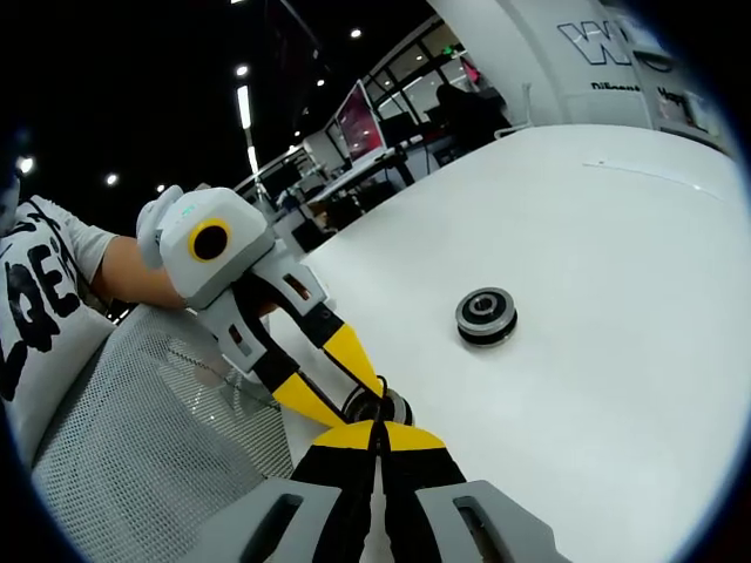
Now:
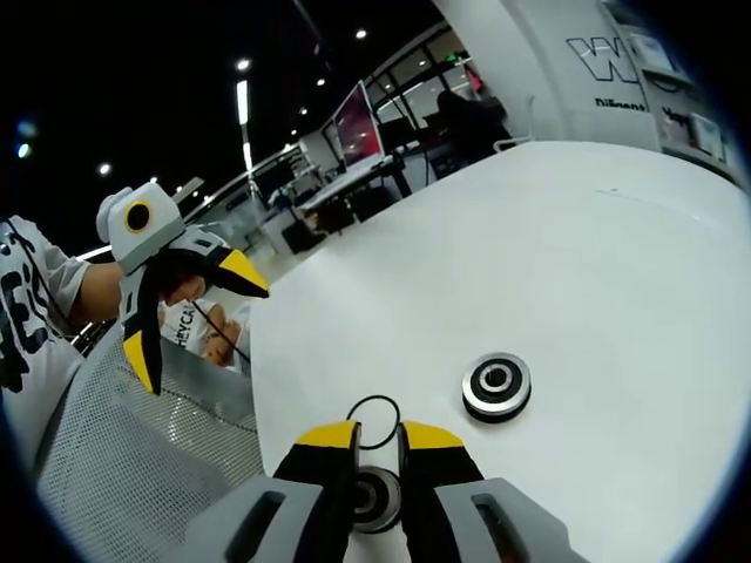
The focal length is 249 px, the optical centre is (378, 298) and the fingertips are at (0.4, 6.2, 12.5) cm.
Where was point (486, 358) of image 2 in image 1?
[475, 292]
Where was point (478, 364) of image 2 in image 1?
[468, 297]
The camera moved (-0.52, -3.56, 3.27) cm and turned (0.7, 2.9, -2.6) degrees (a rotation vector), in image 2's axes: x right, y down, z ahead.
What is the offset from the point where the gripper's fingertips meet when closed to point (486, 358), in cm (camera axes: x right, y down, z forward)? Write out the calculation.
In image 1: (475, 292)
Lens distortion: too large to triangulate
Depth ~ 13.8 cm
Right of the camera ~ 6.5 cm
Down from the camera ~ 3.6 cm
Offset = (right, down, depth) - fingertips = (6.5, 3.6, 13.8) - (0.4, 6.2, 12.5) = (6.1, -2.6, 1.3) cm
Between the fingers? no
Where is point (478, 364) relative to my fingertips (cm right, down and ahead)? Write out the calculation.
In image 1: (468, 297)
Lens distortion: too large to triangulate
Depth ~ 13.8 cm
Right of the camera ~ 6.0 cm
Down from the camera ~ 4.0 cm
Offset = (right, down, depth) - fingertips = (6.0, 4.0, 13.8) - (0.4, 6.2, 12.5) = (5.6, -2.2, 1.3) cm
Between the fingers? no
